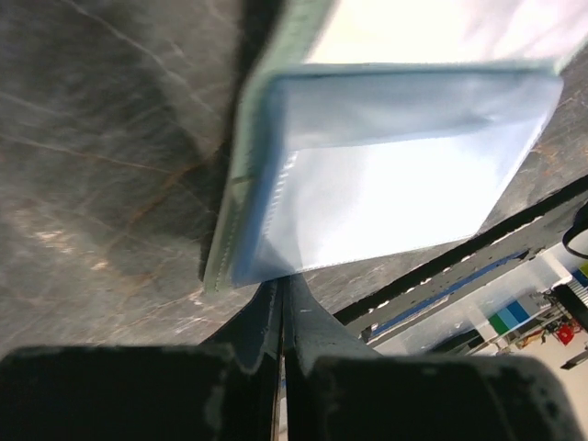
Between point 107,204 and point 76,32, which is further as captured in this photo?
point 107,204

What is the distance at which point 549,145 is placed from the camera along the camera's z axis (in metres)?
0.179

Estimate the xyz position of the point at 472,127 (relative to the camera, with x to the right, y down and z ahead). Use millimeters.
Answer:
(48, -25, 106)

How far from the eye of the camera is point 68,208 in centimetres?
8.2

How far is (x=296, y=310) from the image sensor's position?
97 millimetres

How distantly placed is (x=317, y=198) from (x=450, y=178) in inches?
1.80

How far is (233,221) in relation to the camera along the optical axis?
0.109m

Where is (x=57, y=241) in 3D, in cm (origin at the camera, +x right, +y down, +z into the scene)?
(-5.3, 0.5, 8.8)

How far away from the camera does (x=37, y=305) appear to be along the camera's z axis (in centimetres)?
10.2

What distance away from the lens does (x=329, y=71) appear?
0.084 meters

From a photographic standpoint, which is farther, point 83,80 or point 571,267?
point 571,267

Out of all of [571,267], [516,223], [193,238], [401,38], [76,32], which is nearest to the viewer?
[76,32]

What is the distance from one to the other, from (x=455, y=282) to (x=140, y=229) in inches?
10.81

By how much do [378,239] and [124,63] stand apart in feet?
0.299

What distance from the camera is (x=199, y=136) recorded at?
0.273 ft

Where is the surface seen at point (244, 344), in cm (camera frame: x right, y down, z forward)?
(-0.9, 2.4, 7.6)

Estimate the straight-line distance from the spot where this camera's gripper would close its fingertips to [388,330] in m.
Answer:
0.206

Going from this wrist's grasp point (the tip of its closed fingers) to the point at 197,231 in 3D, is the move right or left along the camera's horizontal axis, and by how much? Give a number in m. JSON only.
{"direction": "left", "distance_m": 0.022}

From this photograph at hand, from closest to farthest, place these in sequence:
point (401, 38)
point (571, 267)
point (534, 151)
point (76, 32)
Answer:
1. point (76, 32)
2. point (401, 38)
3. point (534, 151)
4. point (571, 267)

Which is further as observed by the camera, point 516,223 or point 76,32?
point 516,223

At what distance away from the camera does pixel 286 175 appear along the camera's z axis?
91mm

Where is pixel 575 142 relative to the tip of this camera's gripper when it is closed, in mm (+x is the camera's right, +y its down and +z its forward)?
(140, -56, 43)

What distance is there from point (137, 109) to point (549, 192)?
0.819ft

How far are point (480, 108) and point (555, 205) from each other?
0.700ft

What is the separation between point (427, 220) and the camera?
134mm

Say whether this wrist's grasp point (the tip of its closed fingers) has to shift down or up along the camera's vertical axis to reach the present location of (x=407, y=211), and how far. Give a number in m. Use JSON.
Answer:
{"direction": "up", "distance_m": 0.022}

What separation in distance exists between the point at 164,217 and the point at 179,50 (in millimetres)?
44
